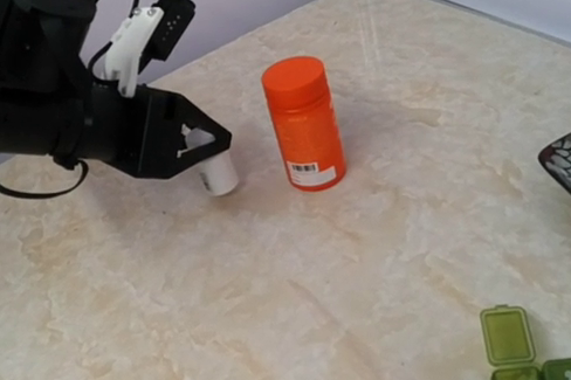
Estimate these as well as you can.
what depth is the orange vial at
approximately 45.1 centimeters
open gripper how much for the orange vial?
approximately 5.0 centimeters
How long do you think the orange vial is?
approximately 11.6 centimeters
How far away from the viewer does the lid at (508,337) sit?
approximately 33.7 centimeters
